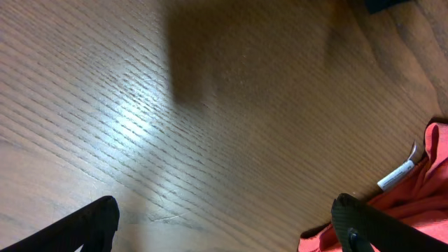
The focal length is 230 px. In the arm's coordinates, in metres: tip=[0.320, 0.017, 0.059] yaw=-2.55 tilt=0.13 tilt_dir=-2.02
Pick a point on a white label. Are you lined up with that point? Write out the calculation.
White label: pixel (393, 178)
Going straight down, the gripper lands at: (213, 135)
Offset right in the picture: about 0.151 m
Offset up in the picture: about -0.045 m
Picture right, in the arm's axes = (cos(yaw), sin(yaw)) = (cos(-2.55), sin(-2.55)) = (-0.830, -0.558)
Picture up, in the arm's axes = (-sin(yaw), cos(yaw)) = (0.558, -0.830)
Move = offset right * picture right + offset up * picture up = 0.151 * (-0.830, -0.558) + (-0.045) * (0.558, -0.830) = (-0.150, -0.047) m
Target = tip + move = (0.320, 0.017) + (-0.150, -0.047) = (0.170, -0.030) m
Length of the move = sqrt((-0.150)^2 + (-0.047)^2) = 0.157 m
Lined up (within 0.02 m)? 0.157 >= 0.02, so no
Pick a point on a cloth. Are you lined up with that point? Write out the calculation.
Cloth: pixel (414, 202)
Going straight down, the gripper lands at: (213, 135)
Offset right in the picture: about 0.165 m
Offset up in the picture: about -0.060 m
Picture right, in the arm's axes = (cos(yaw), sin(yaw)) = (cos(-2.55), sin(-2.55)) = (-0.830, -0.558)
Picture up, in the arm's axes = (-sin(yaw), cos(yaw)) = (0.558, -0.830)
Move = offset right * picture right + offset up * picture up = 0.165 * (-0.830, -0.558) + (-0.060) * (0.558, -0.830) = (-0.170, -0.042) m
Target = tip + move = (0.320, 0.017) + (-0.170, -0.042) = (0.150, -0.025) m
Length of the move = sqrt((-0.170)^2 + (-0.042)^2) = 0.175 m
Lined up (within 0.02 m)? 0.175 >= 0.02, so no
